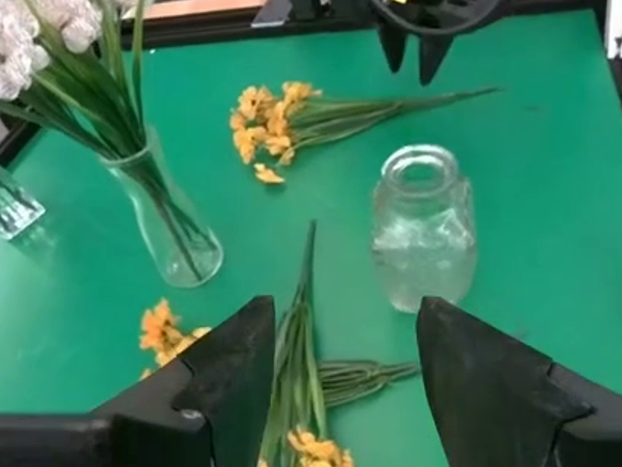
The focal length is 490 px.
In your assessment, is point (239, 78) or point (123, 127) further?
point (239, 78)

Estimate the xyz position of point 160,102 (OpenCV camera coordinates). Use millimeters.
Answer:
(-207, -179, 664)

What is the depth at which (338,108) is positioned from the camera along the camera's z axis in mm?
533

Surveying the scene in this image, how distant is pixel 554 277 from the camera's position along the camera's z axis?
14.94 inches

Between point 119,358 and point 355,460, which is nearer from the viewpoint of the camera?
point 355,460

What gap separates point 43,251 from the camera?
508 mm

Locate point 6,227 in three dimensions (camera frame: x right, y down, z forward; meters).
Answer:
(-0.340, -0.007, 0.531)

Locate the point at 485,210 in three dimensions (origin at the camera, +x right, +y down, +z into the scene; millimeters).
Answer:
(150, -20, 433)

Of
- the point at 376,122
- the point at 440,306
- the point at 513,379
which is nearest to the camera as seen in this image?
the point at 513,379

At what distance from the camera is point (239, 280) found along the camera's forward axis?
43.1cm

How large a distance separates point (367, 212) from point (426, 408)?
0.612 feet

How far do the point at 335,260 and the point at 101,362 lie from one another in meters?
0.21

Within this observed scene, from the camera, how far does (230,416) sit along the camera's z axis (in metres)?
0.07

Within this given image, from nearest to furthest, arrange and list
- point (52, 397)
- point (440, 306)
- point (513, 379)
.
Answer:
point (513, 379) → point (440, 306) → point (52, 397)

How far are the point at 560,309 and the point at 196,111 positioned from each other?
472mm

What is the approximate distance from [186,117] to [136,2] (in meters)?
0.37

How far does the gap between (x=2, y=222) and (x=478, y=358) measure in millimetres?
582

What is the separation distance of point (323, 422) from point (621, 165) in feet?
1.13

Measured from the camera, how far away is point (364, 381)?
13.51 inches

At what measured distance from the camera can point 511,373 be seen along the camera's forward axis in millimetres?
72

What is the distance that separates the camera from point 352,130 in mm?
531

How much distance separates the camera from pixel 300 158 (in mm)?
524

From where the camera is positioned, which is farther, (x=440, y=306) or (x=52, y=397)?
(x=52, y=397)
